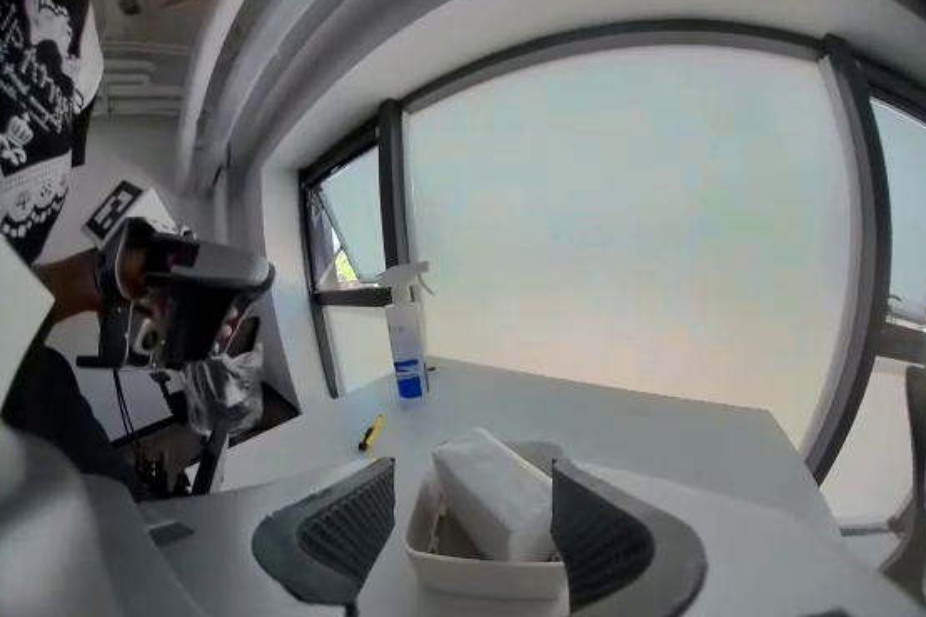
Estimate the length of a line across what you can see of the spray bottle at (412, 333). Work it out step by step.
Real size ~ 22.8 cm
Edge pixels: (402, 266), (423, 396)
Size in pixels = sqrt((423 - 402)**2 + (396 - 266)**2) = 132 px
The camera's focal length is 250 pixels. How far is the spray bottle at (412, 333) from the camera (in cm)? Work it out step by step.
Depth = focal length * real size / size in pixels = 250 * 22.8 / 132 = 43.2 cm
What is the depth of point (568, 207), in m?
0.684
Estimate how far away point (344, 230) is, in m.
1.364
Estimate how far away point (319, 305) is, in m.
1.557
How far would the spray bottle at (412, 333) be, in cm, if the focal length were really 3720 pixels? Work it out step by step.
Depth = focal length * real size / size in pixels = 3720 * 22.8 / 132 = 642.5 cm
